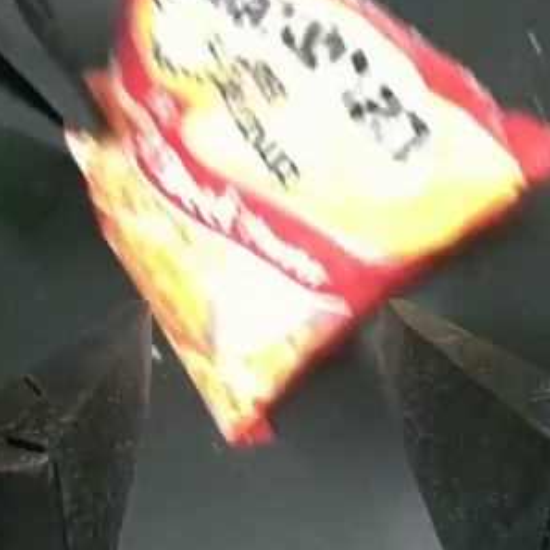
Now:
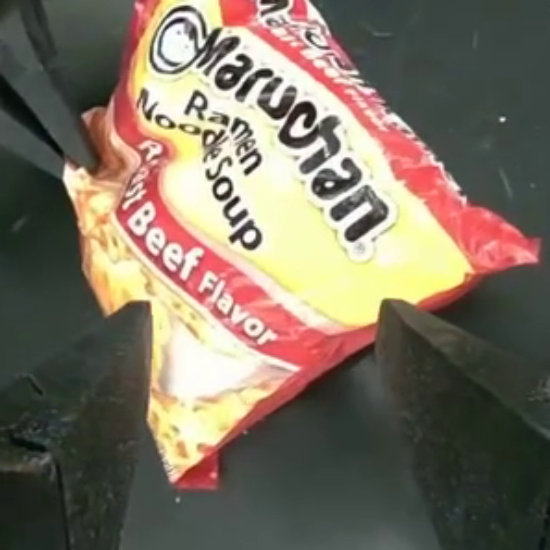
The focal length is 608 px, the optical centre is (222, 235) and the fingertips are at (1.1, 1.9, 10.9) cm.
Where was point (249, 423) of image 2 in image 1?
[298, 374]
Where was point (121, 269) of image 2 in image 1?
[153, 229]
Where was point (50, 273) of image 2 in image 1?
[75, 245]
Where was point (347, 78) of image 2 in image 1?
[364, 1]
